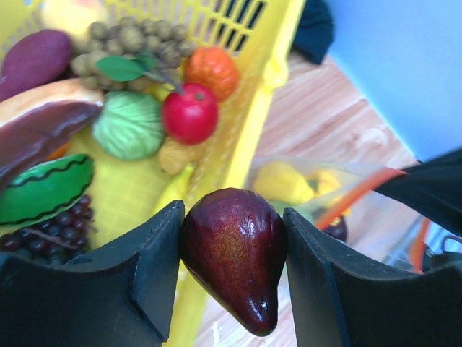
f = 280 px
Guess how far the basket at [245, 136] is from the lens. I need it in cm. 23.3 cm
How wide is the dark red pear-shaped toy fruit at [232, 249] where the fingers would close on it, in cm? 5.1 cm
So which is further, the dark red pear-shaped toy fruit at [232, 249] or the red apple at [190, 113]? The red apple
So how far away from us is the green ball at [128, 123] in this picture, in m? 0.362 m
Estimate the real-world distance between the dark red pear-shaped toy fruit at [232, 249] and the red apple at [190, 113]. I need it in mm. 264 mm
